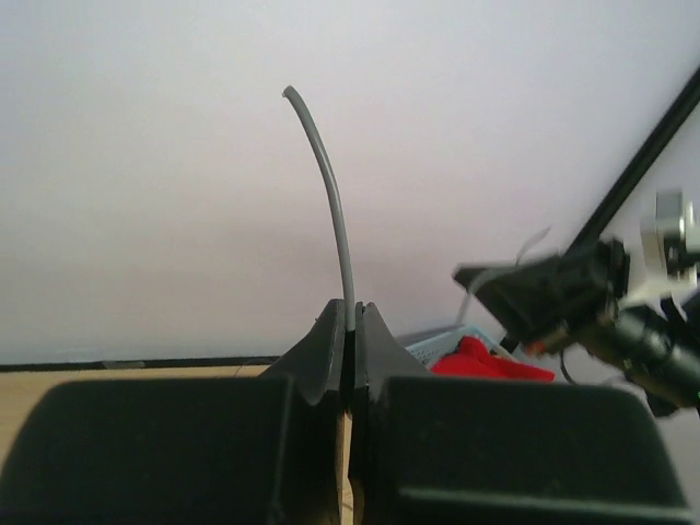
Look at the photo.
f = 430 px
What's the distance from my viewpoint to the surface at 71,141 in centimetres?
Answer: 46.0 centimetres.
Estimate how far from the lens the surface at 200,282 is. [centimetres]
Answer: 63.5 centimetres.
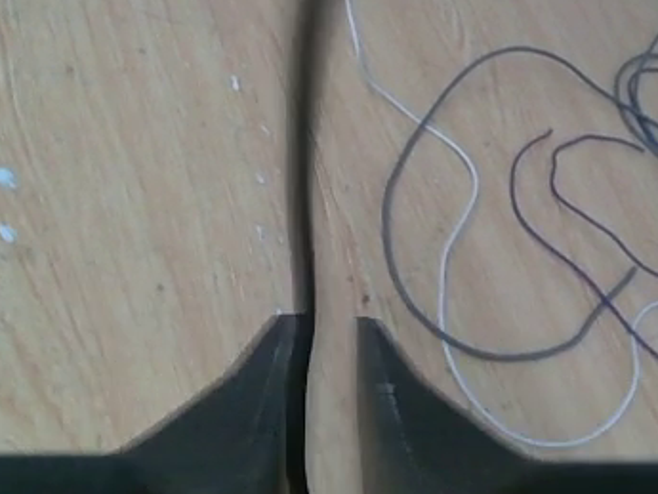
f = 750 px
What's the distance from my viewpoint to the surface at 365,214 in centimetres?
Answer: 32.7 centimetres.
Estimate how far from the lens the surface at 208,374 is. [centimetres]
Answer: 26.2 centimetres.
